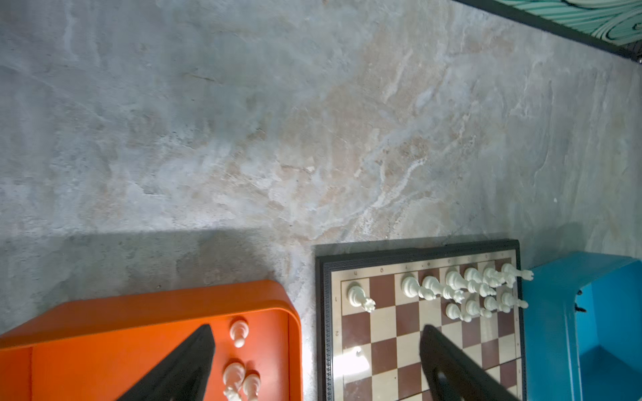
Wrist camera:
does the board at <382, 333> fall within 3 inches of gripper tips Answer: no
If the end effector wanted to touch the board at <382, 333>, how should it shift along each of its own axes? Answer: 2.7 inches right, then 5.0 inches down, then 3.6 inches forward
